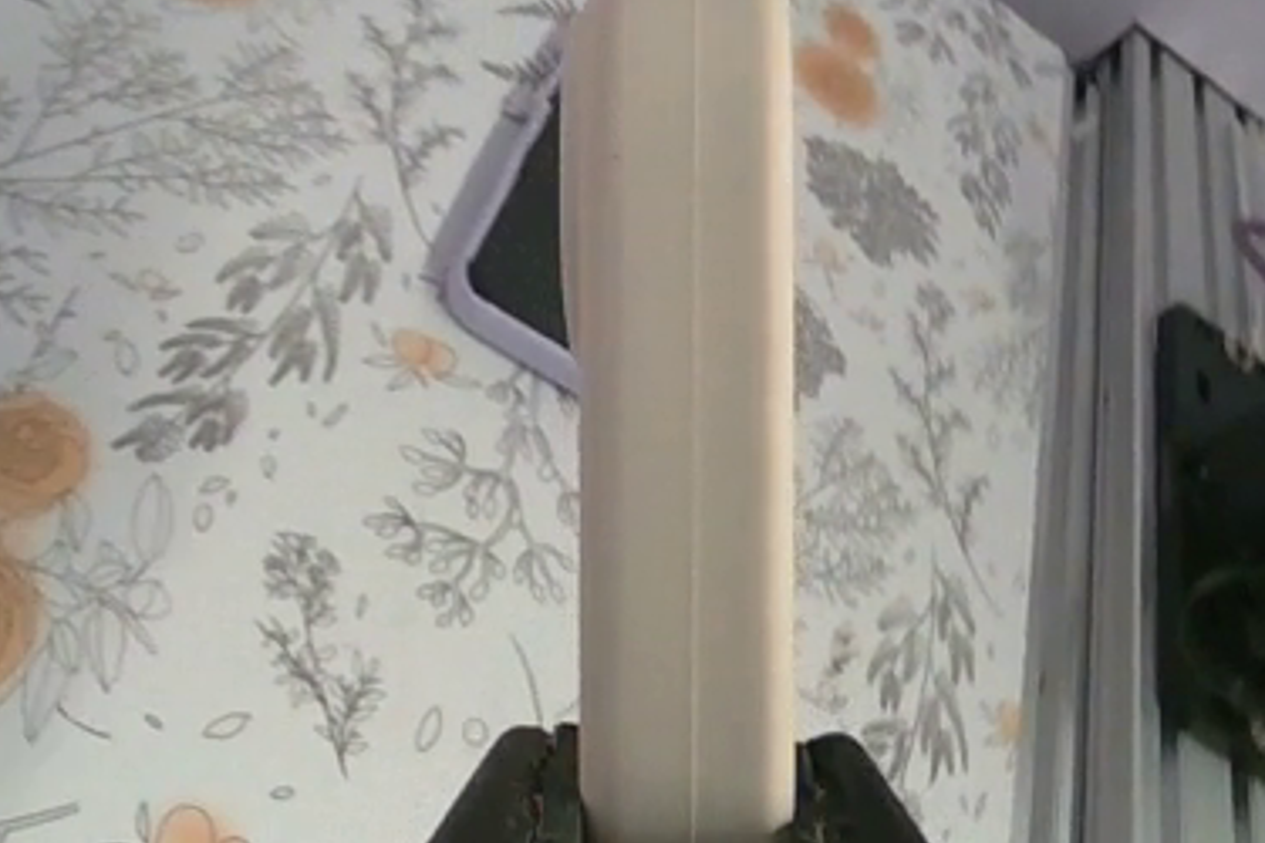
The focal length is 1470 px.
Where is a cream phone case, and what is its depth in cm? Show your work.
Location: (676, 72)
Endpoints: (581, 524), (791, 524)
Apparent span = 791 - 581 = 210 px
True span ~ 1.1 cm
Depth = focal length * true span / apparent span = 1470 * 1.1 / 210 = 7.7 cm
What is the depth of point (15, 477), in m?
0.304
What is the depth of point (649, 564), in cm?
8.0
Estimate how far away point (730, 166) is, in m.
0.081
